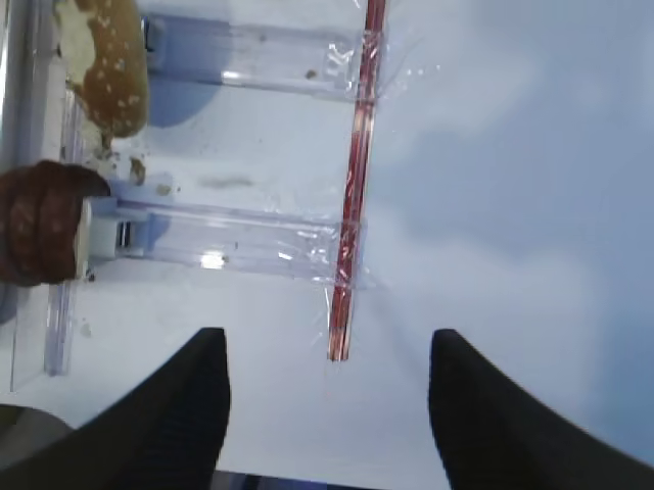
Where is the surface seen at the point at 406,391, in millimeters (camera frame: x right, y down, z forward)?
(45, 95, 293)

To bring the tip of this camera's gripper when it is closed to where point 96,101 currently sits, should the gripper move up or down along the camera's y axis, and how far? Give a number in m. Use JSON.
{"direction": "up", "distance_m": 0.090}

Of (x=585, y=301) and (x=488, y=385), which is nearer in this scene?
(x=488, y=385)

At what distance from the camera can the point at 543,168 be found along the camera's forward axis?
0.28 m

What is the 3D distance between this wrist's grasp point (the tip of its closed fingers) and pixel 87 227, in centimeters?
17.3

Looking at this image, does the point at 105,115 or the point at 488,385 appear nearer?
the point at 488,385

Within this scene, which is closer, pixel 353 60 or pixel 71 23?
pixel 71 23

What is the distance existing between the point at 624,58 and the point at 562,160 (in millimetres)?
64

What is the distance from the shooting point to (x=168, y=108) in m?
0.29

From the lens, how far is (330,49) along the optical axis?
11.11 inches

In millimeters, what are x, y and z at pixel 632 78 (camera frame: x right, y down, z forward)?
(166, -83, 276)

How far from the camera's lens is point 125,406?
8.4cm

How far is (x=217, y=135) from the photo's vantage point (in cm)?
28.8

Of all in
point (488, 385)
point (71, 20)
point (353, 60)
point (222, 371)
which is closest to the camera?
point (488, 385)

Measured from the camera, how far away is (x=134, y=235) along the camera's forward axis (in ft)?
0.90

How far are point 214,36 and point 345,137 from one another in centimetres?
9.4

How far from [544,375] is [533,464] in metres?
0.25

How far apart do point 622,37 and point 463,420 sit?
266mm

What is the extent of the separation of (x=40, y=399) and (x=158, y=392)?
0.27m

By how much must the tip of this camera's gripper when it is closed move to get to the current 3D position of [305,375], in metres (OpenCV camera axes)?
(-0.015, 0.053, 0.176)

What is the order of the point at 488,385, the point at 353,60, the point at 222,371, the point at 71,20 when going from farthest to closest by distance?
the point at 353,60 → the point at 71,20 → the point at 222,371 → the point at 488,385

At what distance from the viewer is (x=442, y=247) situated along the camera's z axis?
0.29 meters

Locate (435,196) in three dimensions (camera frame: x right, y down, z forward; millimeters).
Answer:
(61, -19, 286)

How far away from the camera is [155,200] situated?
0.29 m

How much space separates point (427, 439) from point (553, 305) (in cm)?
10.7

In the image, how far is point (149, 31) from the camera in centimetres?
28.5

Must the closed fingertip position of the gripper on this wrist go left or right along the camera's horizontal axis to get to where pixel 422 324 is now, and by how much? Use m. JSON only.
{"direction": "right", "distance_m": 0.054}
